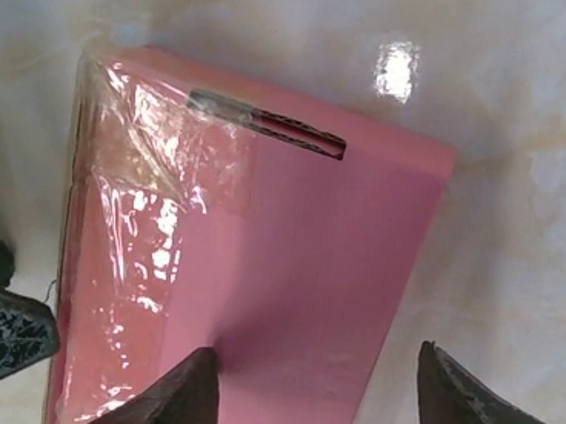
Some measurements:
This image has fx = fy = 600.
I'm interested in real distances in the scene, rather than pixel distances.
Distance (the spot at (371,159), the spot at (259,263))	35 mm
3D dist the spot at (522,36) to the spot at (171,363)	114 mm
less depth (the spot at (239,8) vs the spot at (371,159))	the spot at (371,159)
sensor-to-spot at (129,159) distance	140 mm
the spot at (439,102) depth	143 mm
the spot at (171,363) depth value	153 mm
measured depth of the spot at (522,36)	134 mm
